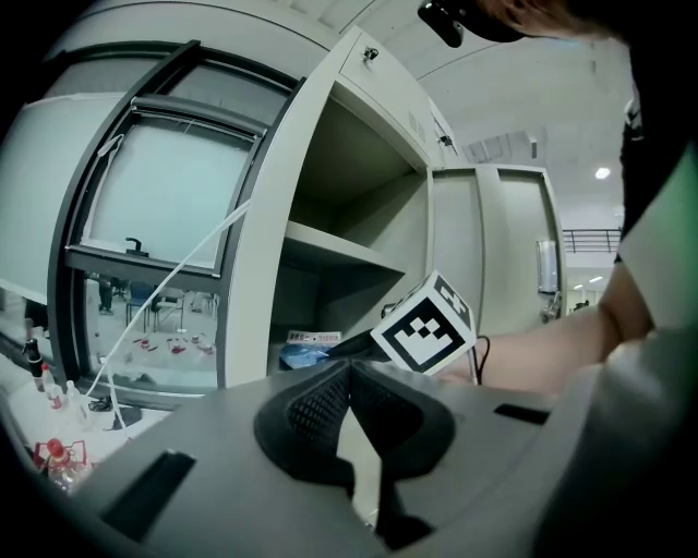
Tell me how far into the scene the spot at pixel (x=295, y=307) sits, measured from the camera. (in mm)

Approximately 547 millimeters.

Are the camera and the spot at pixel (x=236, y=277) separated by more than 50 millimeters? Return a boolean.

True

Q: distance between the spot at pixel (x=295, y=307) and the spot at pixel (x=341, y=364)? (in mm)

~487 millimeters

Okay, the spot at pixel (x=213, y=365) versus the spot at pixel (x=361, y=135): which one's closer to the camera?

The spot at pixel (x=361, y=135), by the look of it.

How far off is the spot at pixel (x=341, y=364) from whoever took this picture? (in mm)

Maybe 98 millimeters.

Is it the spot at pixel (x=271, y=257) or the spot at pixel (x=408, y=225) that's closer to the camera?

The nearer one is the spot at pixel (x=271, y=257).

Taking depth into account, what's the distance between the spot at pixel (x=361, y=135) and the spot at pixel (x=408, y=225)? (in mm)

I get 204 millimeters.

